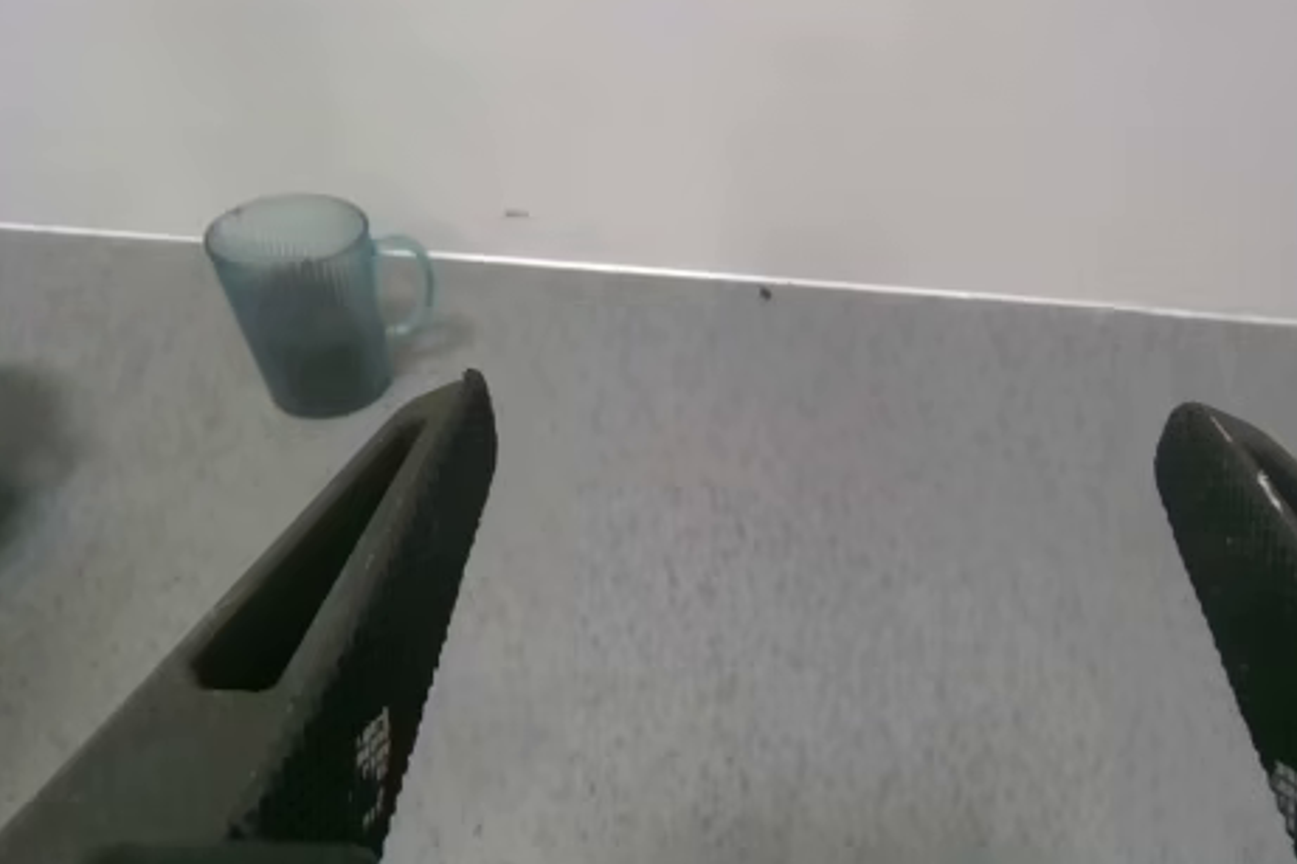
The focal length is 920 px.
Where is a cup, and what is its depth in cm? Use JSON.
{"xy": [324, 356], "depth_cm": 52.3}
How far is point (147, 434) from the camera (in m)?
0.530
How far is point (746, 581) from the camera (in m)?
0.484
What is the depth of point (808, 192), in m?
0.662
